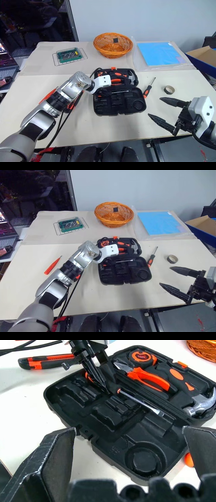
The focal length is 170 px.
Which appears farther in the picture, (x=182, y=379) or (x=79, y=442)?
(x=182, y=379)

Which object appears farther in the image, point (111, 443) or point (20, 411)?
point (20, 411)

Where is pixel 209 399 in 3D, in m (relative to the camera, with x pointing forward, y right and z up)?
(0.316, 0.194, 0.041)

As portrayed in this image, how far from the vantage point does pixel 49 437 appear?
8.0 cm

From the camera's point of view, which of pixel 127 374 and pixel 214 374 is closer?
pixel 127 374

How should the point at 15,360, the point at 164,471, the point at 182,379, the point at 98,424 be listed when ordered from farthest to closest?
the point at 15,360
the point at 182,379
the point at 98,424
the point at 164,471

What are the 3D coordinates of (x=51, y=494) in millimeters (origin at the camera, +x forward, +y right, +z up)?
(65, -21, -28)

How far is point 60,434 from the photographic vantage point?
85 mm

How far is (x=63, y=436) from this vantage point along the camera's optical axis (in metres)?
0.087

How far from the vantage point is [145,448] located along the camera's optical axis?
0.851 ft

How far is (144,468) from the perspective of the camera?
0.235 meters

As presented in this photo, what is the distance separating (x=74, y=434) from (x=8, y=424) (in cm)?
24.4

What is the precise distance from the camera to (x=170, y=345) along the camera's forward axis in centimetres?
55.0

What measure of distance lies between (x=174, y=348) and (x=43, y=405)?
1.434ft

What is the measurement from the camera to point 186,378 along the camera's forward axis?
14.22 inches

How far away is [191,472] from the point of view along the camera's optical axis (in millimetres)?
255

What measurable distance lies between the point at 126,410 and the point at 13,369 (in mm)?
290

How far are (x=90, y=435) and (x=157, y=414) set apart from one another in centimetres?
12.3

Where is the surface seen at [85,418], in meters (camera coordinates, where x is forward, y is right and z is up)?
(0.294, -0.038, 0.003)

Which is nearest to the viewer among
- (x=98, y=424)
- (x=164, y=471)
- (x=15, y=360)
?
(x=164, y=471)

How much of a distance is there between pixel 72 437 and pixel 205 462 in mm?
72

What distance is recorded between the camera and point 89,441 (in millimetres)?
285

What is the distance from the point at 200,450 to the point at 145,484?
158 mm
